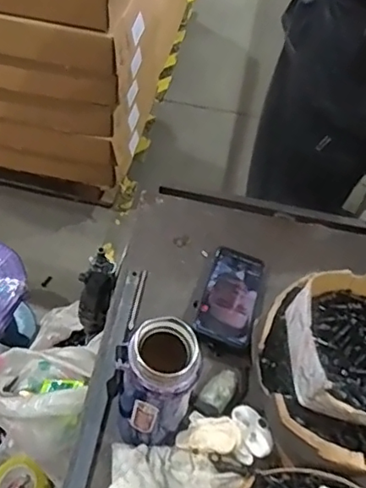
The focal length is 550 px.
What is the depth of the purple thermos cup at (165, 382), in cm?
60.5
